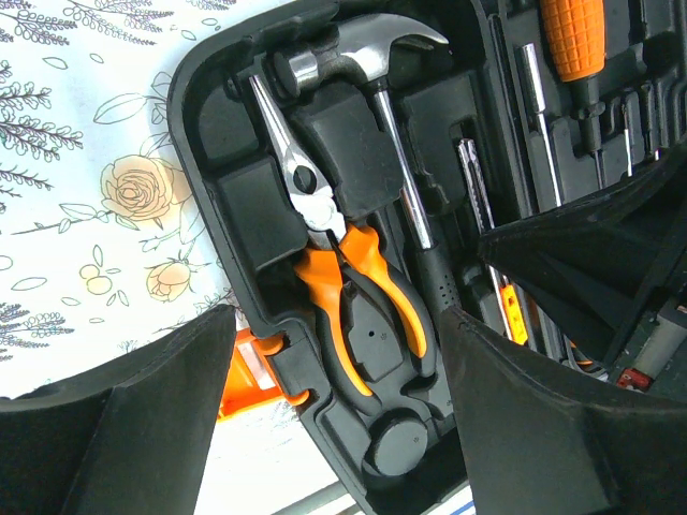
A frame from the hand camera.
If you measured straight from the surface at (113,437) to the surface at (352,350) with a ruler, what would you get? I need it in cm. Just about 13.7 cm.
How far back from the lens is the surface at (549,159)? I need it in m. It's 0.224 m away.
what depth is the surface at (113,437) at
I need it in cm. Depth: 7.1 cm.
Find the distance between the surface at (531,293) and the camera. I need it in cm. That's 19.2 cm.
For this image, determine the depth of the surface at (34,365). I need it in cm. It's roughly 16.2 cm from the lens.
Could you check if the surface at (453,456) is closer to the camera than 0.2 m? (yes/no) no
